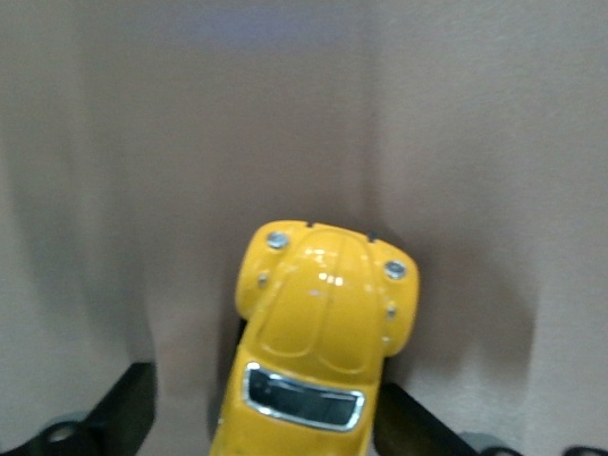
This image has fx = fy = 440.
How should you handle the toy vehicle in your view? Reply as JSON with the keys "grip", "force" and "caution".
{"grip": "close the fingers on both sides of the body", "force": "gentle but firm", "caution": "avoid scratching the glossy paint, and be ready for the wheels to roll"}

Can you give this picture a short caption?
Yellow toy car near gripper fingers

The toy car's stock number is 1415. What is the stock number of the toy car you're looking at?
1415

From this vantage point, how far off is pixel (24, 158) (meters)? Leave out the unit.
0.133

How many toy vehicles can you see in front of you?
One

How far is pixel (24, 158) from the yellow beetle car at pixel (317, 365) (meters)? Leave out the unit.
0.108

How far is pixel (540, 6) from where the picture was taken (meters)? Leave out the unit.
0.105

